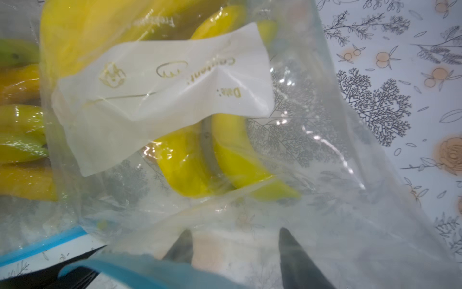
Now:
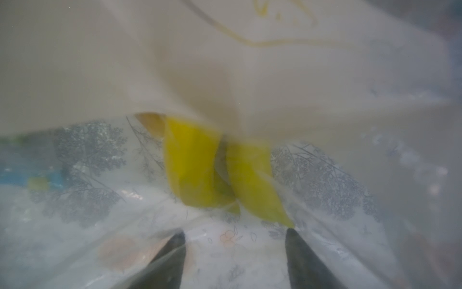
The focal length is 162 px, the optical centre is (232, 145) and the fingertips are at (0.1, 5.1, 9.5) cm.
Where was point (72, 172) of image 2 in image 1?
[120, 210]
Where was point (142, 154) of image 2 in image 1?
[158, 178]
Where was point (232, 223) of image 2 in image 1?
[240, 206]
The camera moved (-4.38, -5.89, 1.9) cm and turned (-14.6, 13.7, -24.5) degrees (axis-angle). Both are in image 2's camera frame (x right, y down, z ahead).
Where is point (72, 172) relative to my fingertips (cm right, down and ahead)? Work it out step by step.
Match in image 1: (120, 210)
Lens distortion: small, but non-square pixels can throw off triangulation
Estimated depth ≈ 12.5 cm
Right of the camera ≈ -12.5 cm
Down from the camera ≈ 1.9 cm
From the fingertips = (right, down, depth) - fingertips = (-12.5, 1.9, 12.5) - (0.1, 5.1, 9.5) = (-12.6, -3.2, 3.0) cm
Between the fingers? no
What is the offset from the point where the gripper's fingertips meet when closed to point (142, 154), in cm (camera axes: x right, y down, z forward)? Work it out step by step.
Match in image 1: (158, 178)
Lens distortion: small
Corrected for the turn = (158, 178) rotated by (14.6, -13.7, 24.5) degrees = (105, 91)
Shift in y = 91 - 154 = -63 px
Pixels from centre = 91 - 145 = -54 px
Depth = (focal length * move down - pixels from centre * move ahead) / shift = (162 * (-5.89) - (-54) * 1.9) / (-63) = (-954.18 - (-102.6)) / (-63) = -851.58 / (-63) = 13.5 cm
Right of the camera ≈ -7.6 cm
Down from the camera ≈ 0.6 cm
From the fingertips = (right, down, depth) - fingertips = (-7.6, 0.6, 13.5) - (0.1, 5.1, 9.5) = (-7.7, -4.5, 4.0) cm
Between the fingers? no
